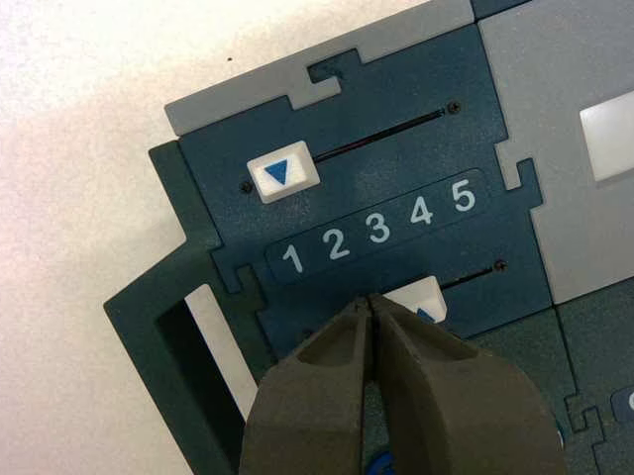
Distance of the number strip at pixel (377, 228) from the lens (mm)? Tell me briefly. I'd say 142 mm.
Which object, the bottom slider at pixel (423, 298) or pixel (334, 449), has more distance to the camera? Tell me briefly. The bottom slider at pixel (423, 298).
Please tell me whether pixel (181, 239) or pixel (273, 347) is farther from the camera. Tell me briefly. Pixel (181, 239) is further away.
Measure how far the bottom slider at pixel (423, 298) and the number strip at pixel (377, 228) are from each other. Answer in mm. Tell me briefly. 29 mm
